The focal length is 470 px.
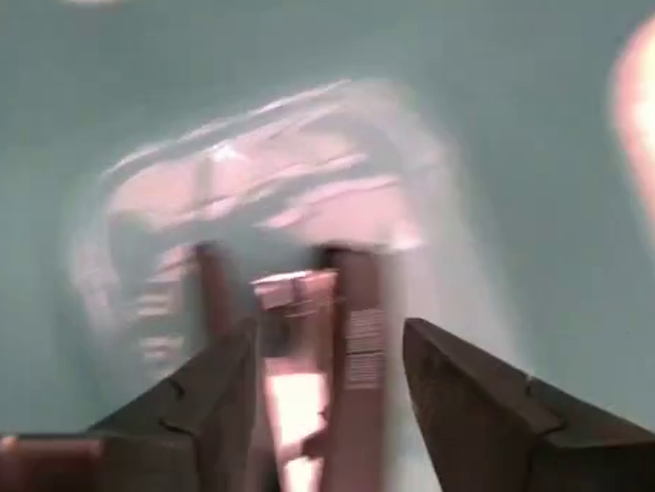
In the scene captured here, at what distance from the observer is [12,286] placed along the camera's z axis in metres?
0.160

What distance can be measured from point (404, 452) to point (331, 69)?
0.155 meters

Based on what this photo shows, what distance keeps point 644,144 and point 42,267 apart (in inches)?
10.14

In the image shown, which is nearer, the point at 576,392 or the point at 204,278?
the point at 204,278

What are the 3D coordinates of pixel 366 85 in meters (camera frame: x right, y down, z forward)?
(0.015, -0.065, 0.190)

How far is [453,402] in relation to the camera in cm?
8.3

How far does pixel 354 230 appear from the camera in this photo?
0.187m

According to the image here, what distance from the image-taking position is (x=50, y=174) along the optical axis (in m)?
0.162

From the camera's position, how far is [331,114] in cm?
18.6

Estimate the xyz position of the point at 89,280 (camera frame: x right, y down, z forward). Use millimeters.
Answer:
(-88, 13, 164)

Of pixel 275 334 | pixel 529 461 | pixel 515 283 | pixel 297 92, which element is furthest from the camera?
pixel 515 283

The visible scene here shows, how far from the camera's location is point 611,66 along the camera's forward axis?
21.6 centimetres

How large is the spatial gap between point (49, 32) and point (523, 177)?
197mm

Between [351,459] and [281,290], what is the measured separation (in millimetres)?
62

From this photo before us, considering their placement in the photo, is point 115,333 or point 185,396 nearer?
point 185,396

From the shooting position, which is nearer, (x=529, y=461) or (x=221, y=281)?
(x=529, y=461)

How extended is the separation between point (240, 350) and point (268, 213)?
0.328 ft

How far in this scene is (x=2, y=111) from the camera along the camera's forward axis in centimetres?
15.9

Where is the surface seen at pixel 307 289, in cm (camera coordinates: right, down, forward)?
(-0.8, 1.5, 16.6)

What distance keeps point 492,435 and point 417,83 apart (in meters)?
0.157

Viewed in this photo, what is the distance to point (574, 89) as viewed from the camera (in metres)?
0.212

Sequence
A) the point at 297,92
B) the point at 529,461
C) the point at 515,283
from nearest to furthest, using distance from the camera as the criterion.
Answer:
the point at 529,461, the point at 297,92, the point at 515,283

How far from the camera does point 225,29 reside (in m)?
0.177
